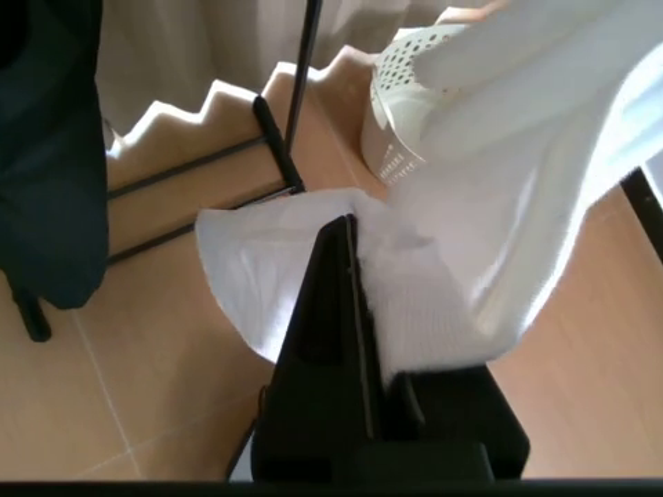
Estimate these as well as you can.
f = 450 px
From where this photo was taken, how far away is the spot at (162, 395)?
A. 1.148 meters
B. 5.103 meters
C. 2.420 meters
A.
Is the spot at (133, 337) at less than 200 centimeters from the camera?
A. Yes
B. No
A.
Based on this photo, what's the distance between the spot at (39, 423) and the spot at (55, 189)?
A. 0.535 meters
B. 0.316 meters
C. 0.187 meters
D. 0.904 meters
D.
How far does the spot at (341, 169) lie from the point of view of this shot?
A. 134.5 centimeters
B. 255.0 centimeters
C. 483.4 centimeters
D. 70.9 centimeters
A.
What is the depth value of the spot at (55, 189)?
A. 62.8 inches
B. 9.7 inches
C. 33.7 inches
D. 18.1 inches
D.
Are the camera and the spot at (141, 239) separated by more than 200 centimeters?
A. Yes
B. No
B.
